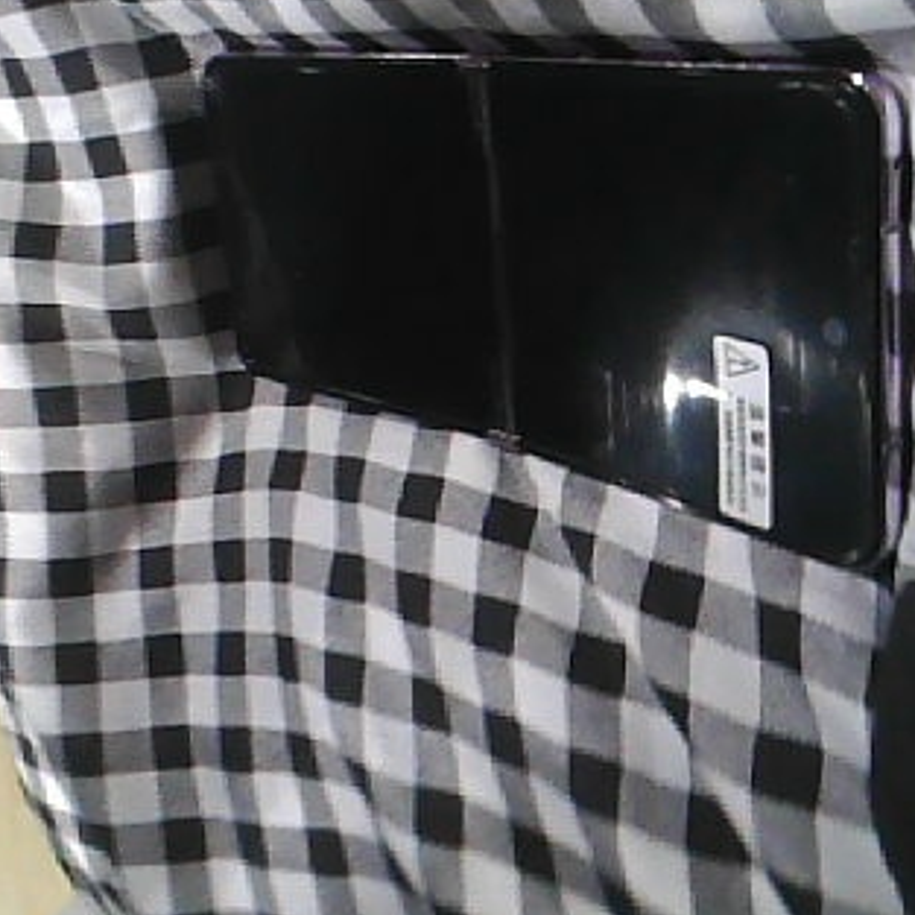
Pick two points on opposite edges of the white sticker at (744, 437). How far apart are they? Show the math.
Physical size ≈ 3.0 cm
Opposite edges: (741, 339), (747, 523)
Size in the image = √((747 - 741)² + (523 - 339)²) = 184 px
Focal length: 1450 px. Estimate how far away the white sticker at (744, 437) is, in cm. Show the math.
Distance from the camera = focal length · physical size / size in the image = 1450 · 3.0 / 184 = 23.6 cm
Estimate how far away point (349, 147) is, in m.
0.287
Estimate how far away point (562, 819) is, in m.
0.256
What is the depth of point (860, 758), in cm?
21.8
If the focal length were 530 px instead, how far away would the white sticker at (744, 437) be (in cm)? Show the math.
Distance from the camera = focal length · physical size / size in the image = 530 · 3.0 / 184 = 8.6 cm
